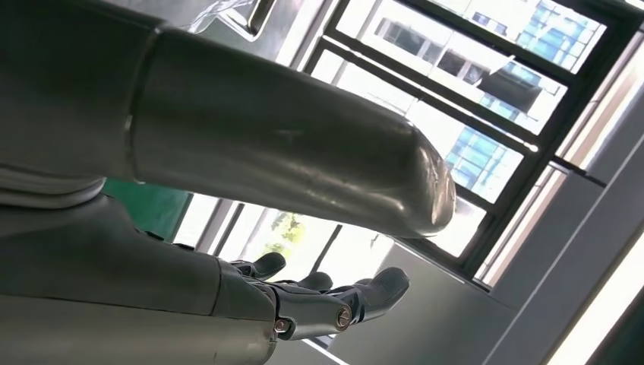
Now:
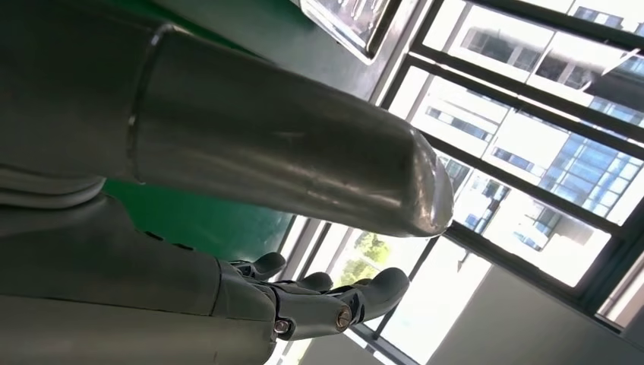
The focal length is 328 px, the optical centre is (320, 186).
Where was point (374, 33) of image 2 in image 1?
[256, 9]
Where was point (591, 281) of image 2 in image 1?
[471, 251]
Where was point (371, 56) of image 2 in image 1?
[254, 32]
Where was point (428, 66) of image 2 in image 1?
[342, 52]
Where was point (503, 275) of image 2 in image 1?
[403, 249]
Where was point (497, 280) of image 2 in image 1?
[398, 253]
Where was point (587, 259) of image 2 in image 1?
[470, 234]
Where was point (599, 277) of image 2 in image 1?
[478, 248]
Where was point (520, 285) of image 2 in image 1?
[417, 258]
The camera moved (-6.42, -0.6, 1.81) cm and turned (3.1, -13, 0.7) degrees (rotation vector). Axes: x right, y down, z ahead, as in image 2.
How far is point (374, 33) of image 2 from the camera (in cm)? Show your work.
Match in image 1: (256, 9)
Lens distortion: small
With the camera's turn undone = (256, 9) rotated by (-3.1, 13, -0.7) degrees = (330, 35)
Shift in x = 330 - 374 = -44 px
Pixels from centre = 330 - 320 = 10 px
Depth = (focal length * move right - pixels from centre * move ahead) / shift = (328 * (-6.42) - 10 * 1.81) / (-44) = (-2105.76 - 18.1) / (-44) = -2123.86 / (-44) = 48.3 cm
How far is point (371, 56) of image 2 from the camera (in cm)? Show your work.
Match in image 1: (254, 32)
Lens distortion: small
With the camera's turn undone = (254, 32) rotated by (-3.1, 13, -0.7) degrees = (328, 56)
Shift in x = 328 - 371 = -43 px
Pixels from centre = 328 - 320 = 8 px
Depth = (focal length * move right - pixels from centre * move ahead) / shift = (328 * (-6.42) - 8 * 1.81) / (-43) = (-2105.76 - 14.48) / (-43) = -2120.24 / (-43) = 49.3 cm
